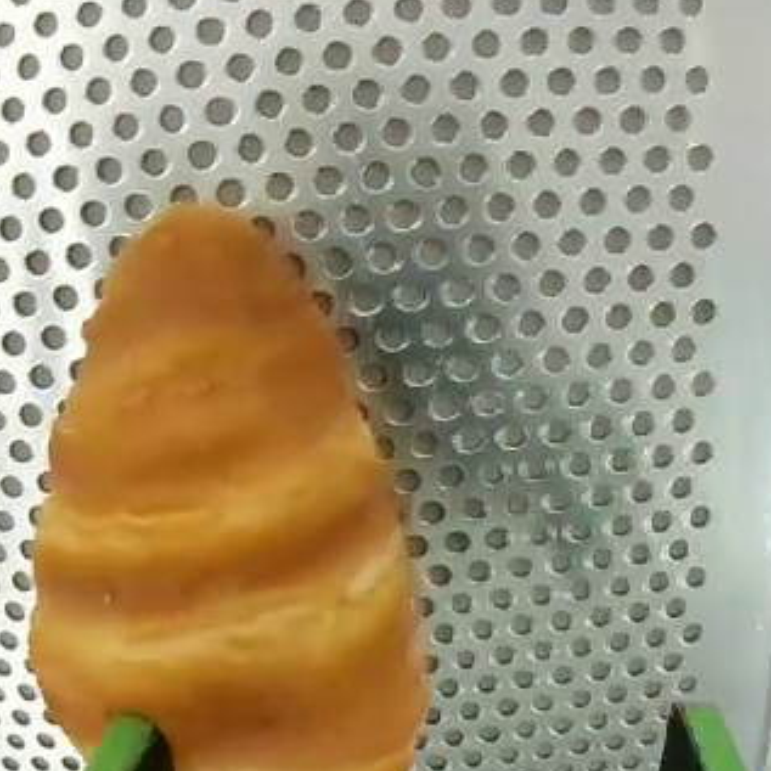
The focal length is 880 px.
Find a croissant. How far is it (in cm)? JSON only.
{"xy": [227, 582], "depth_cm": 12.3}
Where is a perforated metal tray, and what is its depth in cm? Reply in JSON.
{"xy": [550, 115], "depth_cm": 14.1}
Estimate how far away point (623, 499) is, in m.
0.167
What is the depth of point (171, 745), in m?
0.130
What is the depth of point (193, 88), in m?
0.135
